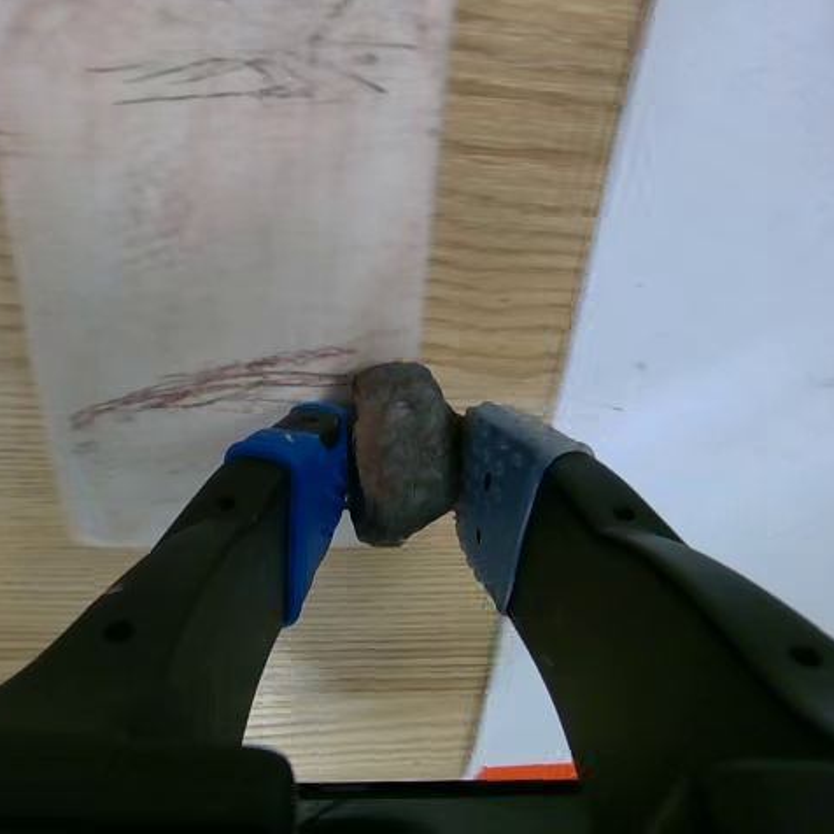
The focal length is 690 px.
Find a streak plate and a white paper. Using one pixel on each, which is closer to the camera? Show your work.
Streak plate: at (216, 223), depth: about 9.9 cm
White paper: at (740, 256), depth: about 11.9 cm
Depths: 9.9 < 11.9
Closer: streak plate
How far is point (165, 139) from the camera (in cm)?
9.3
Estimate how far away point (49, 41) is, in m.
0.086
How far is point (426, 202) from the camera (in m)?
0.099
